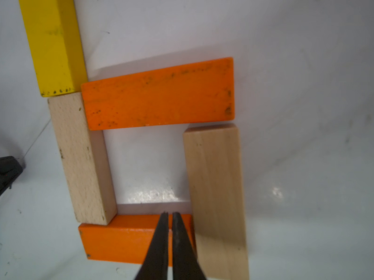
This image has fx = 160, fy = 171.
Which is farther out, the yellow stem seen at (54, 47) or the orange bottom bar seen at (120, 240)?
The orange bottom bar

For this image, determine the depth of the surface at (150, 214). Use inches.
4.7 in

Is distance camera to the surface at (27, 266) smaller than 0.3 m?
Yes

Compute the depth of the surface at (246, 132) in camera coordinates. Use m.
0.097 m

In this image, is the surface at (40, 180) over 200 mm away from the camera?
No

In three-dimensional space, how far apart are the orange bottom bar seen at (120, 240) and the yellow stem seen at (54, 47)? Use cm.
13.0 cm

